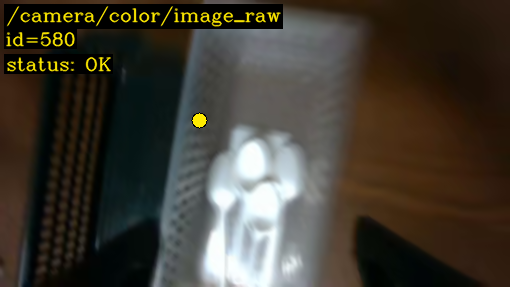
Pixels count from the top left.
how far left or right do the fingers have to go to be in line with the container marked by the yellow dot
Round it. That's 2 inches to the left.
